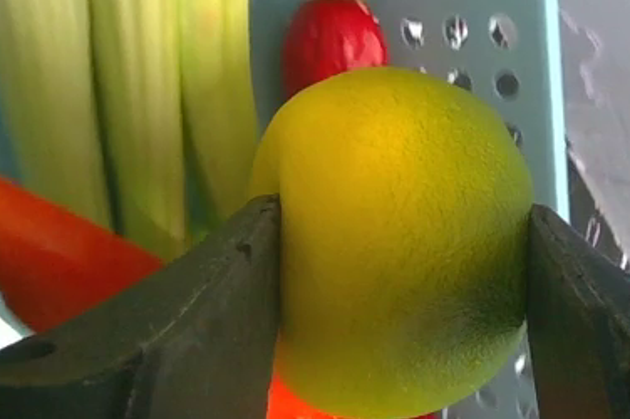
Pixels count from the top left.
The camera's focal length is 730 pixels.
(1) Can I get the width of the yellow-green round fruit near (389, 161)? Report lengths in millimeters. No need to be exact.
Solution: around 45 millimeters
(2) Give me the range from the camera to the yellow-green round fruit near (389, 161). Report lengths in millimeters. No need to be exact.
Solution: around 129 millimeters
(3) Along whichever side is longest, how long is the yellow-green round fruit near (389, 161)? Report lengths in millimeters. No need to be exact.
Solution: around 66 millimeters
